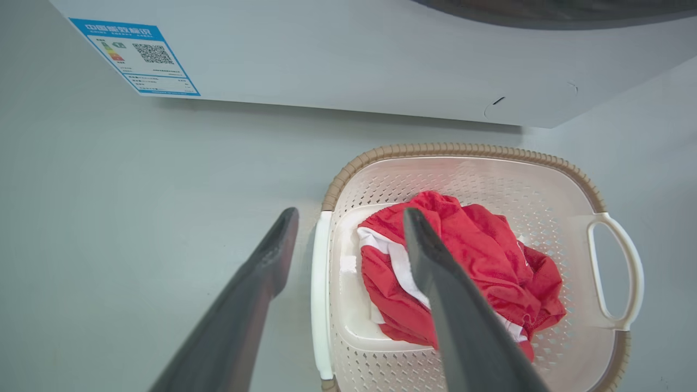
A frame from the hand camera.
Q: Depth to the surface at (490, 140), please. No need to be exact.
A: About 45 cm from the camera.
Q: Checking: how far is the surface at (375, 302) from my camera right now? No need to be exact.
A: The surface at (375, 302) sits about 28 cm away.
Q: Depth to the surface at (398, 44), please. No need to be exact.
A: The surface at (398, 44) sits about 25 cm away.
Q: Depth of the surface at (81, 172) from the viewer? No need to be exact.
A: Its depth is about 30 cm.
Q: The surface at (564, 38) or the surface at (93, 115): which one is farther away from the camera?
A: The surface at (93, 115) is more distant.
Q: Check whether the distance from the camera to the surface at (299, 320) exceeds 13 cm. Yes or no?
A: Yes.
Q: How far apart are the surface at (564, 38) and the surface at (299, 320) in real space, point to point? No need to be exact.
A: Estimated: 40 cm.
